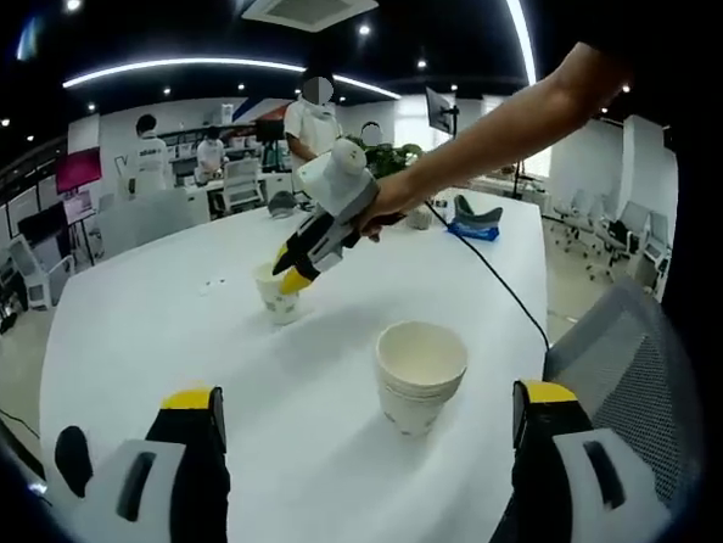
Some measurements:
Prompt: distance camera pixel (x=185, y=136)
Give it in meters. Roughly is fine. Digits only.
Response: 3.77

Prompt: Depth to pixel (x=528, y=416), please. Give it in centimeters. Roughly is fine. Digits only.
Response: 7

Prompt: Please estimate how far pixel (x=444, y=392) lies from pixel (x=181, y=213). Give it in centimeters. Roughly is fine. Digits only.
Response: 114

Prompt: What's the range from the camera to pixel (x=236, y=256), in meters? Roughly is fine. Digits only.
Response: 0.64

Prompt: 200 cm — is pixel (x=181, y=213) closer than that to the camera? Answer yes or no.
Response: Yes

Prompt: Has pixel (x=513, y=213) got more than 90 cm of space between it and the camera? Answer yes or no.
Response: Yes

